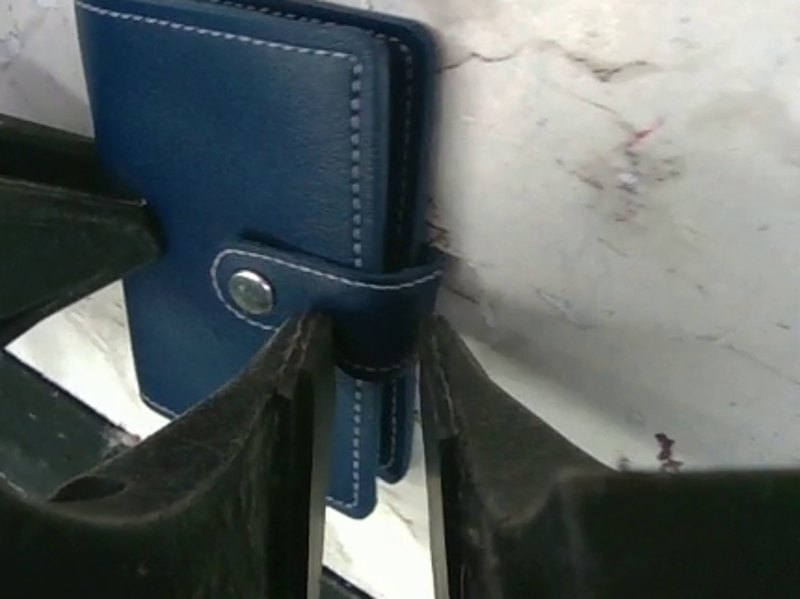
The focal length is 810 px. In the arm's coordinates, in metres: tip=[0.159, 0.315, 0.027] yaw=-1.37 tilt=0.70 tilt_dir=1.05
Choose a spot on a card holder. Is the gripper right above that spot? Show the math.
Card holder: pixel (259, 92)
Going straight down, the gripper lands at: (376, 329)
Gap right in the picture ≈ -0.022 m
Gap up in the picture ≈ 0.043 m
Picture right, in the arm's axes = (cos(yaw), sin(yaw)) = (cos(-1.37), sin(-1.37)) = (0.199, -0.980)
Picture up, in the arm's axes = (-sin(yaw), cos(yaw)) = (0.980, 0.199)
Move = gap right × picture right + gap up × picture up = -0.022 × (0.199, -0.980) + 0.043 × (0.980, 0.199) = (0.038, 0.030) m
New position = tip + move = (0.159, 0.315) + (0.038, 0.030) = (0.197, 0.345) m
Distance to move = √(0.038² + 0.030²) = 0.048 m
Lined up (within 0.02 m)? 0.048 ≥ 0.02, so no
